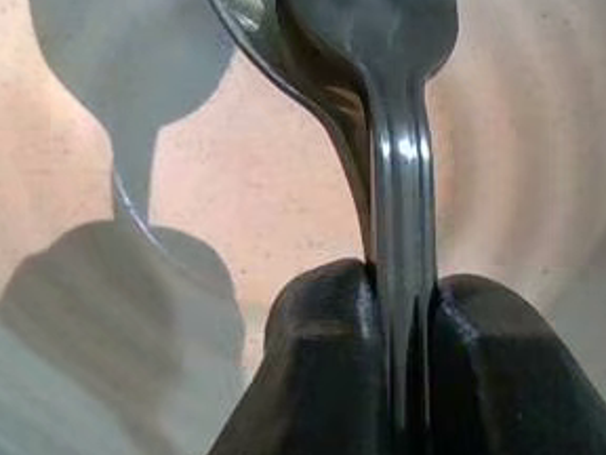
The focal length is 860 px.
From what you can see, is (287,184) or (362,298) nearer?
(362,298)

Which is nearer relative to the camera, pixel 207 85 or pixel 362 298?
pixel 362 298

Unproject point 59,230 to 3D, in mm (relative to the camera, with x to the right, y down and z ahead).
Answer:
(-37, 0, 133)

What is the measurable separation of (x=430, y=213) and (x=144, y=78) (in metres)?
0.068

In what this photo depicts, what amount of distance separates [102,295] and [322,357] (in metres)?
0.065

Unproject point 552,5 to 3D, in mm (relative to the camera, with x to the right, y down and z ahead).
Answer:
(47, -42, 160)

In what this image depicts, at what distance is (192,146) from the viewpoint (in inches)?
5.91

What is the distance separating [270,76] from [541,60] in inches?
2.57

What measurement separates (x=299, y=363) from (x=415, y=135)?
4.5 cm

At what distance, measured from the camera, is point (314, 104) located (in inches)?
4.64

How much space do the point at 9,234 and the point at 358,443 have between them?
77 mm

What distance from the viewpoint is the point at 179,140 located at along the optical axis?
5.89 inches

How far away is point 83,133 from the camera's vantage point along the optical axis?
5.61 inches

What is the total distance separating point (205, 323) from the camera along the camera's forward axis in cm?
13.8

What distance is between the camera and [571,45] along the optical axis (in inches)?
6.25

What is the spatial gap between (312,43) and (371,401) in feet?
0.202

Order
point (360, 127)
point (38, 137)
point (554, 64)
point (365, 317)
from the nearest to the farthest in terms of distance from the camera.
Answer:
point (365, 317), point (360, 127), point (38, 137), point (554, 64)

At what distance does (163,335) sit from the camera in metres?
0.133

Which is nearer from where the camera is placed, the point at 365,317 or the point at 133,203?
the point at 365,317

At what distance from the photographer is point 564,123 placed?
15.9 centimetres

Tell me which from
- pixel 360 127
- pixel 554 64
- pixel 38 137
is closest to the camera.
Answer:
pixel 360 127

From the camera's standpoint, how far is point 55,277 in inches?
5.02

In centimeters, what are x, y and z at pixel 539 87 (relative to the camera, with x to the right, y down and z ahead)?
(4.5, -2.7, 16.1)
